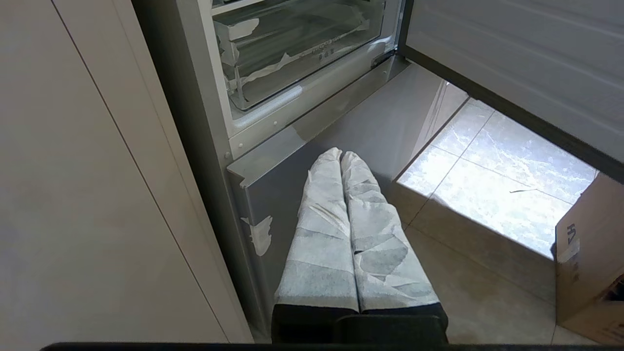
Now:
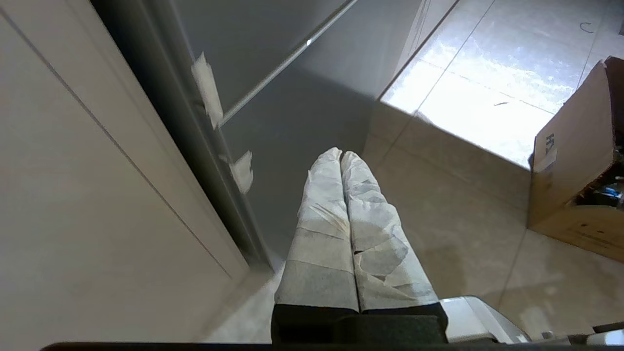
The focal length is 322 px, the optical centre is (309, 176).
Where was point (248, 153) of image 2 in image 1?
[269, 217]
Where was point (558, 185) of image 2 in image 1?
[585, 277]
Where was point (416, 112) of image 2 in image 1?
[432, 194]
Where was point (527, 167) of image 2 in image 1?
[550, 257]
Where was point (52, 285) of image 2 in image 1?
[62, 332]
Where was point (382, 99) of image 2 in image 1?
[398, 181]
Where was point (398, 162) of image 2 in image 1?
[413, 243]
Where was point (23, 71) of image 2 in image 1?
[95, 129]
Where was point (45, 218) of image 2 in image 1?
[75, 260]
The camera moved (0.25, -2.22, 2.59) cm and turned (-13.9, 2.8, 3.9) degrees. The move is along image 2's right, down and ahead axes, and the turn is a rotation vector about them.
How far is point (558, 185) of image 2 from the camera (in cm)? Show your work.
Match in image 1: (585, 277)
Lens distortion: small
With the camera's turn undone = (585, 277) rotated by (13.9, -2.8, -3.9) degrees = (553, 177)
Parallax in y = 177 - 185 = -8 px, too small to triangulate
Depth by eye: about 106.3 cm
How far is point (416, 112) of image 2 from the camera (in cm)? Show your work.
Match in image 1: (432, 194)
Lens distortion: small
With the camera's turn undone = (432, 194) rotated by (13.9, -2.8, -3.9) degrees = (415, 108)
Parallax in y = 108 - 112 = -4 px, too small to triangulate
Depth by eye: about 150.0 cm
